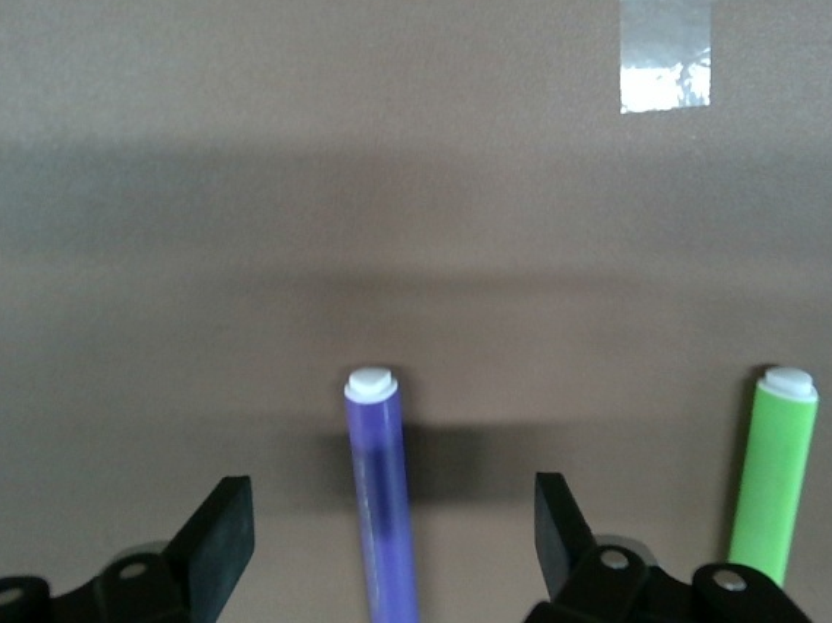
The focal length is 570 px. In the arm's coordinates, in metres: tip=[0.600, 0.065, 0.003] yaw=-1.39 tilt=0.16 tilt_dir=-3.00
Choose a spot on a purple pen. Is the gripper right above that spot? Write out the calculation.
Purple pen: at (380, 490)
Going straight down, the gripper lands at: (396, 483)
Gap right in the image ~ -0.004 m
Gap up in the image ~ -0.002 m
Image right, in the arm's axes = (cos(yaw), sin(yaw)) = (cos(-1.39), sin(-1.39)) = (0.180, -0.984)
Image up, in the arm's axes = (-sin(yaw), cos(yaw)) = (0.984, 0.180)
Move = gap right * image right + gap up * image up = -0.004 * (0.180, -0.984) + (-0.002) * (0.984, 0.180) = (-0.003, 0.004) m
New position = tip + move = (0.600, 0.065) + (-0.003, 0.004) = (0.597, 0.069) m
Length of the move = sqrt((-0.003)**2 + 0.004**2) = 0.005 m
Lined up (within 0.02 m)? 0.005 < 0.02, so yes
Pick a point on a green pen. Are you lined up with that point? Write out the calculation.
Green pen: at (774, 470)
Going straight down, the gripper lands at: (396, 483)
Gap right in the image ~ 0.113 m
Gap up in the image ~ 0.002 m
Image right, in the arm's axes = (cos(yaw), sin(yaw)) = (cos(-1.39), sin(-1.39)) = (0.180, -0.984)
Image up, in the arm's axes = (-sin(yaw), cos(yaw)) = (0.984, 0.180)
Move = gap right * image right + gap up * image up = 0.113 * (0.180, -0.984) + 0.002 * (0.984, 0.180) = (0.022, -0.111) m
New position = tip + move = (0.600, 0.065) + (0.022, -0.111) = (0.622, -0.046) m
Length of the move = sqrt(0.022**2 + (-0.111)**2) = 0.113 m
Lined up (within 0.02 m)? 0.113 >= 0.02, so no
